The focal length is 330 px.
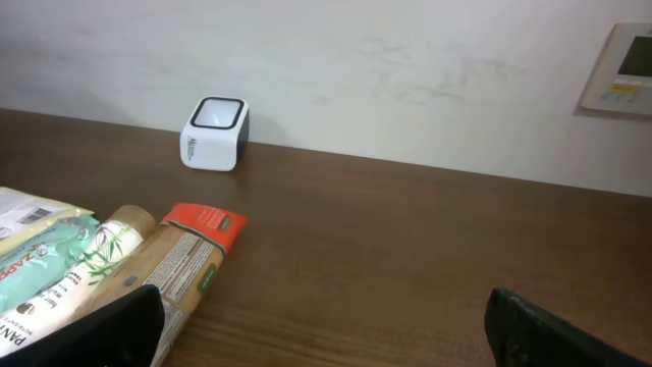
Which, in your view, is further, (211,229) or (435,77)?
(435,77)

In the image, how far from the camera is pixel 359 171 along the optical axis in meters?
0.581

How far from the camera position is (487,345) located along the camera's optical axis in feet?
0.959

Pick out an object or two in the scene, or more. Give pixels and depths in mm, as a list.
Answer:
- scanner [215,133]: 517 mm

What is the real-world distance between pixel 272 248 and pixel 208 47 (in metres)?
0.406

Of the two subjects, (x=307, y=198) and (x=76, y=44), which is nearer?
(x=307, y=198)

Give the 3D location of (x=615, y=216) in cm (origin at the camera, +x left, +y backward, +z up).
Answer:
(-46.6, -52.1, -5.5)

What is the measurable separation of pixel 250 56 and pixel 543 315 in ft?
1.962

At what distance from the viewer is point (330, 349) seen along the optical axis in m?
0.275

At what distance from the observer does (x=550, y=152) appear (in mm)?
582

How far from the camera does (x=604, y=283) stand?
37.9 cm

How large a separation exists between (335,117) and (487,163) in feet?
0.963

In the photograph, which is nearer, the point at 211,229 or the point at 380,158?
the point at 211,229

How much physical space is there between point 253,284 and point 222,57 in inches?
17.11

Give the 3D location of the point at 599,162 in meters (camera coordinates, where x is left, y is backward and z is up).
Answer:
(-0.488, -0.577, 0.035)

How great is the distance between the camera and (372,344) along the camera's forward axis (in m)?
0.283

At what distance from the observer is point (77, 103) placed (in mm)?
683

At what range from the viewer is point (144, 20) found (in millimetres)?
585
